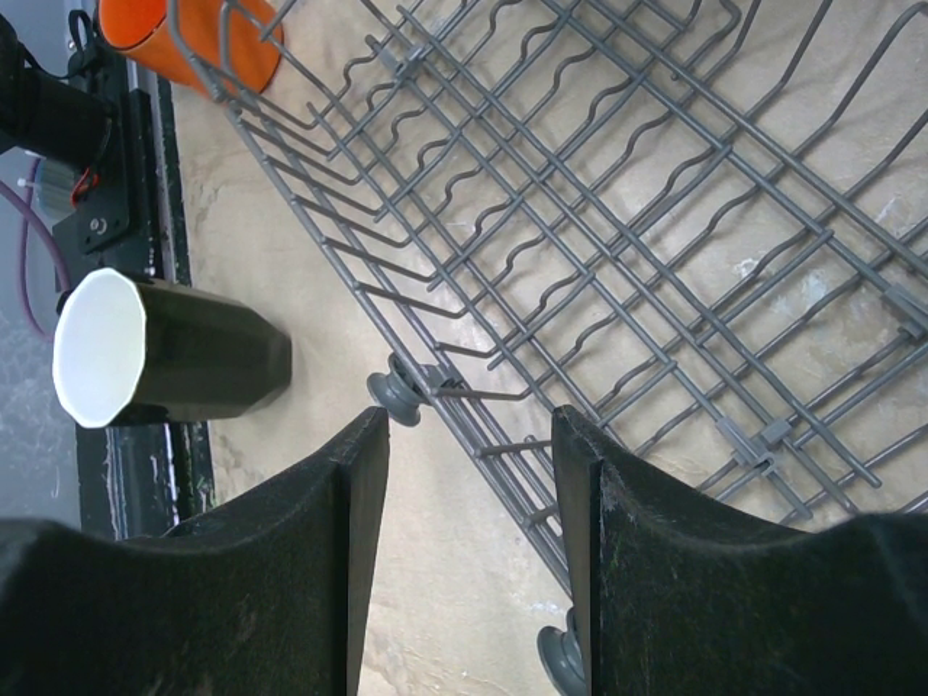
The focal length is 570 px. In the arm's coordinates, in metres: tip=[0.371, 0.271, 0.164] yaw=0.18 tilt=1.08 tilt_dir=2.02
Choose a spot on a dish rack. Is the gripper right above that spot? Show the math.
Dish rack: pixel (640, 213)
Going straight down, the gripper lands at: (608, 419)
Gap right in the picture: about 0.021 m
Gap up in the picture: about 0.102 m
Picture right, in the arm's axes = (cos(yaw), sin(yaw)) = (cos(0.18), sin(0.18)) = (0.984, 0.179)
Picture up, in the arm's axes = (-sin(yaw), cos(yaw)) = (-0.179, 0.984)
Move = gap right * picture right + gap up * picture up = 0.021 * (0.984, 0.179) + 0.102 * (-0.179, 0.984) = (0.002, 0.104) m
Target = tip + move = (0.371, 0.271) + (0.002, 0.104) = (0.373, 0.375) m
Distance to move = sqrt(0.002^2 + 0.104^2) = 0.104 m
Lined up (within 0.02 m)? 0.104 >= 0.02, so no
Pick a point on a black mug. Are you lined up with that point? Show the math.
Black mug: pixel (150, 351)
Going straight down, the gripper lands at: (608, 419)
Gap right in the picture: about -0.200 m
Gap up in the picture: about 0.034 m
Picture right, in the arm's axes = (cos(yaw), sin(yaw)) = (cos(0.18), sin(0.18)) = (0.984, 0.179)
Picture up, in the arm's axes = (-sin(yaw), cos(yaw)) = (-0.179, 0.984)
Move = gap right * picture right + gap up * picture up = -0.200 * (0.984, 0.179) + 0.034 * (-0.179, 0.984) = (-0.203, -0.002) m
Target = tip + move = (0.371, 0.271) + (-0.203, -0.002) = (0.168, 0.269) m
Distance to move = sqrt((-0.203)^2 + (-0.002)^2) = 0.203 m
Lined up (within 0.02 m)? 0.203 >= 0.02, so no
